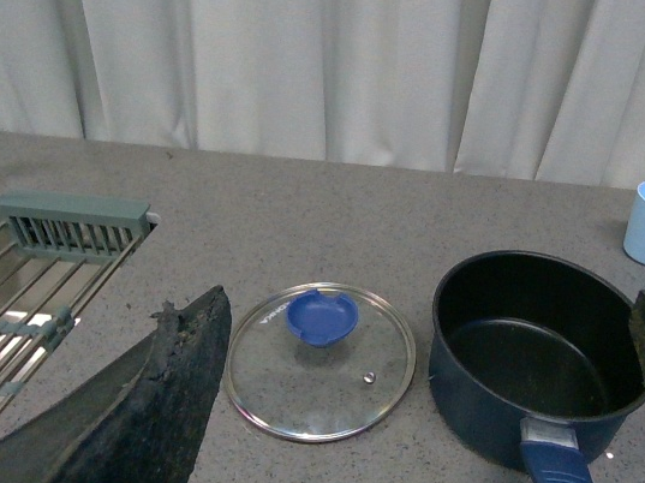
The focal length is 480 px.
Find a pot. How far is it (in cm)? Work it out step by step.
Pixel: (532, 353)
Edges: (483, 455), (580, 268)
Apparent span = sqrt((580 - 483)**2 + (455 - 268)**2) = 211 px
True span ~ 17.2 cm
Distance from the camera = focal length * true span / apparent span = 480 * 17.2 / 211 = 39.1 cm
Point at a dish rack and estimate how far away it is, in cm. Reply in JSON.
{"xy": [59, 246], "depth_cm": 63.2}
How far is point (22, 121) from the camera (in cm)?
75.6
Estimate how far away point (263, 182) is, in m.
0.68
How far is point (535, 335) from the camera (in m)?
0.45
